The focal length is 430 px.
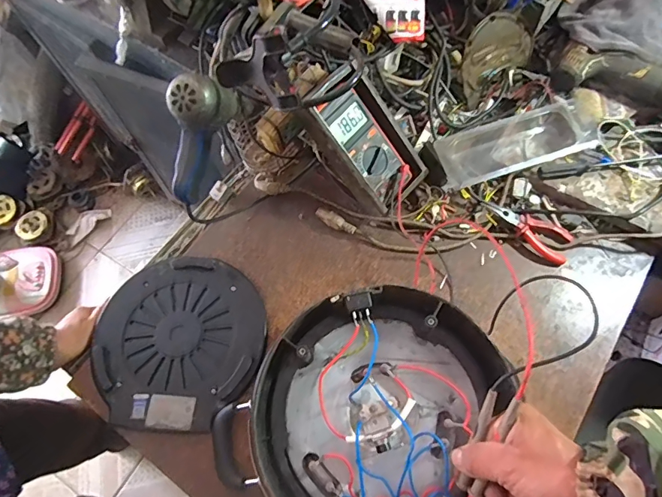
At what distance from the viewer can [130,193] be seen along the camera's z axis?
1.556m

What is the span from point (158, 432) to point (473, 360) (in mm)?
397

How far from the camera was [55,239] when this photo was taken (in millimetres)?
1491

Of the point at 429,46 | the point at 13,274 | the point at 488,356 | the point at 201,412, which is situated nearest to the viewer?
the point at 488,356

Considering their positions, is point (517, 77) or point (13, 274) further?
point (13, 274)

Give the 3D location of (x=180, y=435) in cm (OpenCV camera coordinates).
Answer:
(-19.0, 23.6, 54.6)

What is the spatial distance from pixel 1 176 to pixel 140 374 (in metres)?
1.297

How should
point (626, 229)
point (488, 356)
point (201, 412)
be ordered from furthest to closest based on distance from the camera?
point (626, 229)
point (201, 412)
point (488, 356)

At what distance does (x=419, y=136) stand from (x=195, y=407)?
1.723ft

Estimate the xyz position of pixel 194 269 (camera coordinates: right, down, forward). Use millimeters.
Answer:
(-202, 32, 641)

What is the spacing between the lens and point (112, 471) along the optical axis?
1.173 m

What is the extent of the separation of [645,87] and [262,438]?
73.6cm

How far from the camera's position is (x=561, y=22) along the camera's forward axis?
748 millimetres

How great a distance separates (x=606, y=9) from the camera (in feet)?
2.304

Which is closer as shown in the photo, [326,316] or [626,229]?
[326,316]

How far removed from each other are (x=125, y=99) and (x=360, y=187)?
2.127 feet

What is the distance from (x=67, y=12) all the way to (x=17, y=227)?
2.791ft

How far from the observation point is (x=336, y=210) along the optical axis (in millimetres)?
685

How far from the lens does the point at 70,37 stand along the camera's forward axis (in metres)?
1.000

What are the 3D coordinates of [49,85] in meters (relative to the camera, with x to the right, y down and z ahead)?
(-0.924, -0.533, 1.421)

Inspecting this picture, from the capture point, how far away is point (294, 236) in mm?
677

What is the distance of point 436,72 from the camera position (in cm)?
71.3

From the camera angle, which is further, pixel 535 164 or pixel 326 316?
pixel 535 164
